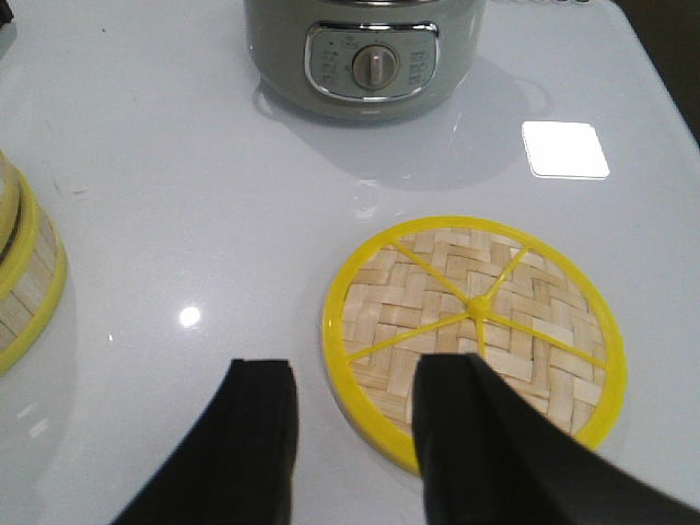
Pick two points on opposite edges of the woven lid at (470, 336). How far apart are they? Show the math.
Physical size ≈ 21.7 cm
Edge pixels: (326, 357), (611, 317)
Apparent size = sqrt((611 - 326)^2 + (357 - 317)^2) = 288 px
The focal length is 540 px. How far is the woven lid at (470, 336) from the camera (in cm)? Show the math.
Depth = focal length * physical size / apparent size = 540 * 21.7 / 288 = 40.7 cm
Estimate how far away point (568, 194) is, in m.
0.514
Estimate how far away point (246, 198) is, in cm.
49.3
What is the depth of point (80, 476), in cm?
34.5
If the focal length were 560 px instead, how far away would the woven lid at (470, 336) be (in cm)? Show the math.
Depth = focal length * physical size / apparent size = 560 * 21.7 / 288 = 42.2 cm
